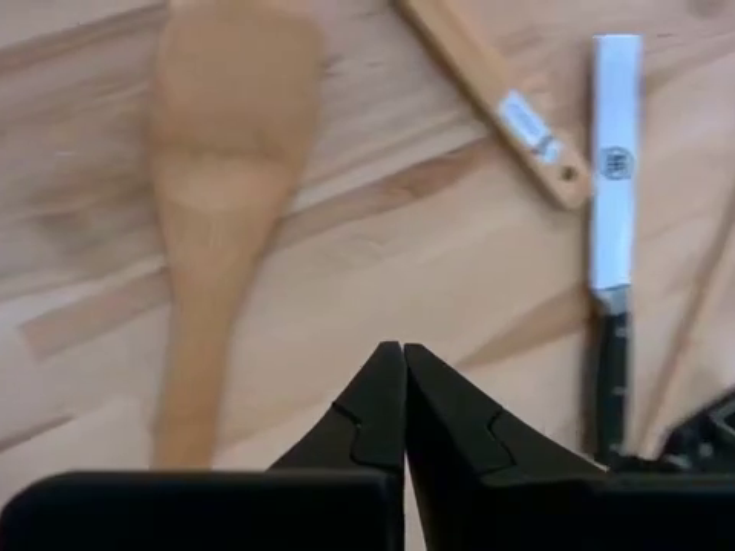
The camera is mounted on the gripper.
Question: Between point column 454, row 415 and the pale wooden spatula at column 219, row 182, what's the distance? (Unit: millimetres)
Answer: The actual distance between point column 454, row 415 and the pale wooden spatula at column 219, row 182 is close to 155 mm.

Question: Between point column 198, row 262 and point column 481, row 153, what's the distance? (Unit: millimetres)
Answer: The actual distance between point column 198, row 262 and point column 481, row 153 is close to 138 mm.

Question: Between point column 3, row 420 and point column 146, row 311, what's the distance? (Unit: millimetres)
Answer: The actual distance between point column 3, row 420 and point column 146, row 311 is close to 68 mm.

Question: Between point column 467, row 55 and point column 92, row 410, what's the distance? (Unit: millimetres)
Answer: The actual distance between point column 467, row 55 and point column 92, row 410 is close to 220 mm.

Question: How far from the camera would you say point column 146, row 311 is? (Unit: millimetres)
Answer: Looking through the camera, point column 146, row 311 is about 198 mm away.

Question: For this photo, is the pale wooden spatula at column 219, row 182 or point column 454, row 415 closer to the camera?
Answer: When the pale wooden spatula at column 219, row 182 and point column 454, row 415 are compared by distance to the camera, the closer is point column 454, row 415.

